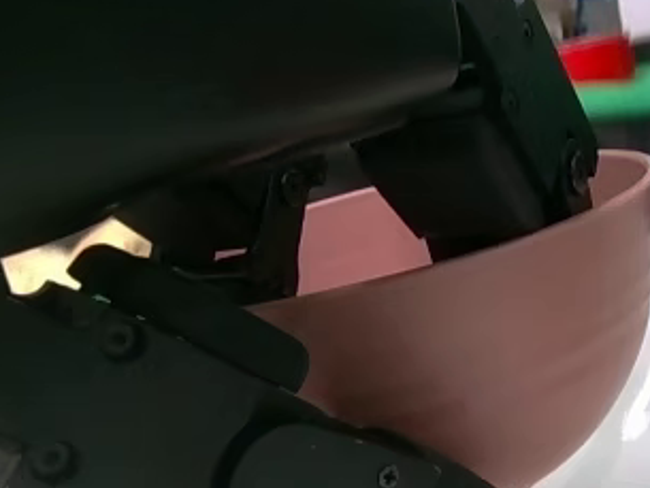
* **point (540,369) z-depth:** 12 cm
* **the bowl at (521,333) z-depth:** 12 cm
* **point (418,433) z-depth:** 12 cm
* **point (171,454) z-depth:** 9 cm
* **point (135,412) z-depth:** 9 cm
